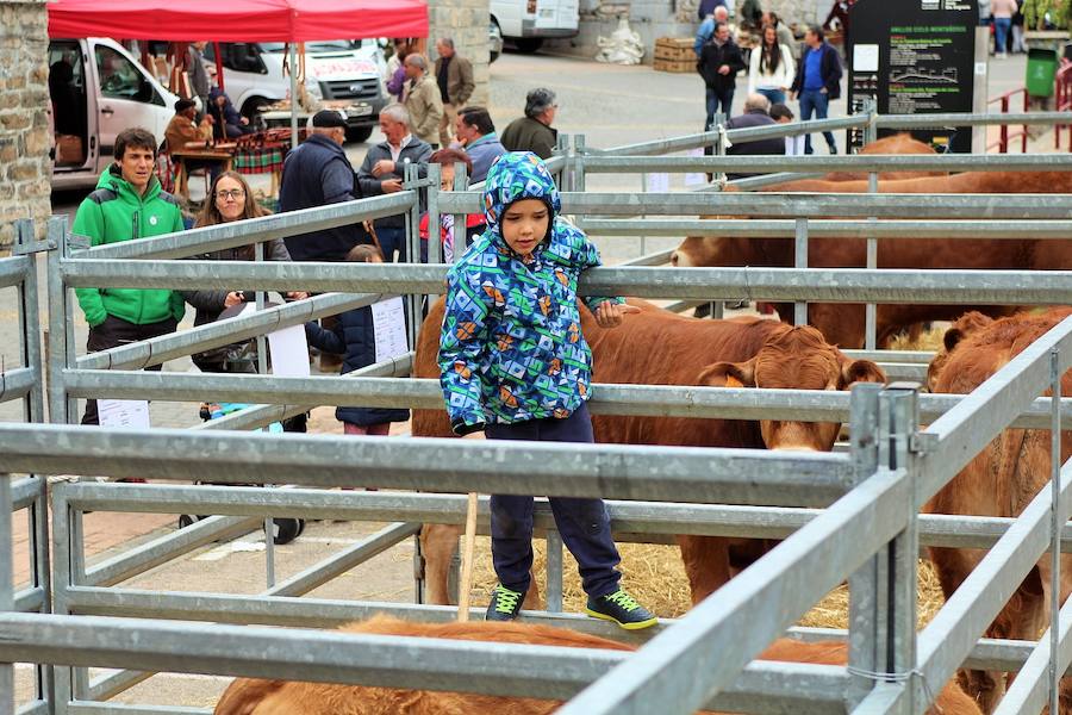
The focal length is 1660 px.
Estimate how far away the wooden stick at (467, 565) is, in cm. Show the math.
Edge pixels: (472, 492), (461, 621)
Actual size ≈ 31.4 cm
Apparent size = √((472 - 461)² + (621 - 492)²) = 129 px
Distance = focal length × actual size / apparent size = 1660 × 31.4 / 129 = 404.1 cm
